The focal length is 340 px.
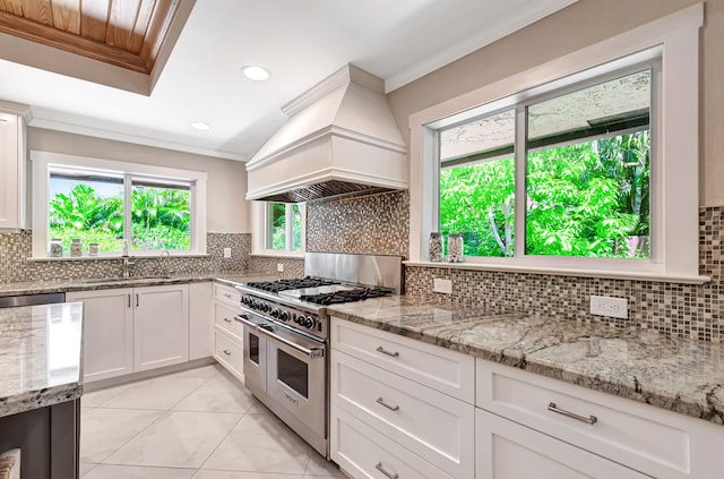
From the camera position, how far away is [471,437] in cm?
121

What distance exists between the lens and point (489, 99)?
190 cm

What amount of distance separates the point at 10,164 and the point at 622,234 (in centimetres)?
418

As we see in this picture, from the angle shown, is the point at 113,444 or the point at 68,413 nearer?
the point at 68,413

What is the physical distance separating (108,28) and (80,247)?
2053 mm

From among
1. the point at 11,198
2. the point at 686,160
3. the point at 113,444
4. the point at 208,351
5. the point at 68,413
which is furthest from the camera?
the point at 208,351

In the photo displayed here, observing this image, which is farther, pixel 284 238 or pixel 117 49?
pixel 284 238

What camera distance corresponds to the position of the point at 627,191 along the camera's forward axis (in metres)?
1.57

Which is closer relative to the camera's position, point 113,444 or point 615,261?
point 615,261

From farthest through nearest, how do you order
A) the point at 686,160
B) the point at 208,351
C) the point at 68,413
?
the point at 208,351 → the point at 686,160 → the point at 68,413

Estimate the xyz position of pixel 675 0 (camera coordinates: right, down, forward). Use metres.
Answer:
(1.22, -0.93, 1.33)

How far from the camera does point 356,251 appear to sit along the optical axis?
8.91ft

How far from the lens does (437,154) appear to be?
92.4 inches

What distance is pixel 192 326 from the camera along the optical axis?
11.1 ft

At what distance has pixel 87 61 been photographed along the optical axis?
2375 millimetres

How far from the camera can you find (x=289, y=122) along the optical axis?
2705 millimetres

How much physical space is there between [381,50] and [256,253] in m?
2.91

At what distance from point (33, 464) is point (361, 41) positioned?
7.21 ft

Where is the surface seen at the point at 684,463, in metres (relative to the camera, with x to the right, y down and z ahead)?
(0.77, 0.53, 0.81)

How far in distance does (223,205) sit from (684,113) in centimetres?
411

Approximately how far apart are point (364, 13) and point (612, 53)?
1.16 metres

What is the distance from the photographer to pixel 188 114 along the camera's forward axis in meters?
3.02

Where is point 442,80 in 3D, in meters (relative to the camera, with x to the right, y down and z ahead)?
(0.51, -1.00, 2.14)
